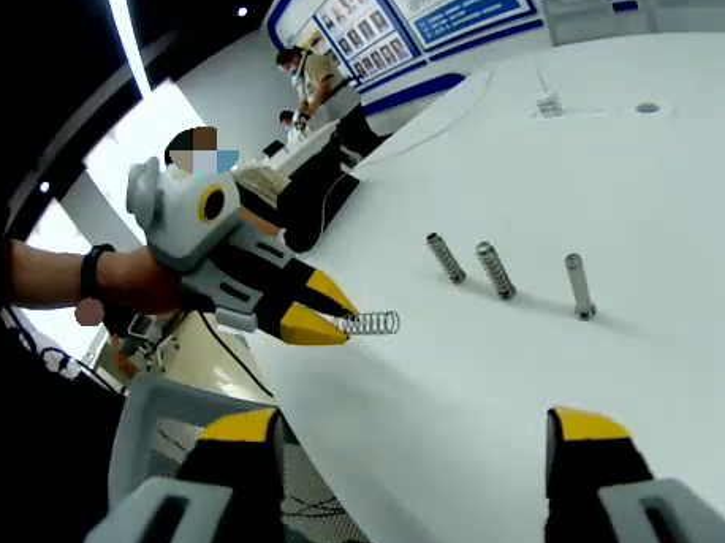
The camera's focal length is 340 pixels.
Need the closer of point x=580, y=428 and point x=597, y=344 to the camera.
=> point x=580, y=428
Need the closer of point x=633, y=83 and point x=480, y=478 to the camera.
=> point x=480, y=478
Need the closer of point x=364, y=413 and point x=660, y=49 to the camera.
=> point x=364, y=413
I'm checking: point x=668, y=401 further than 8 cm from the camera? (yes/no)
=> yes
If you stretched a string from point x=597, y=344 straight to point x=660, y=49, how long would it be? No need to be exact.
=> 76 cm
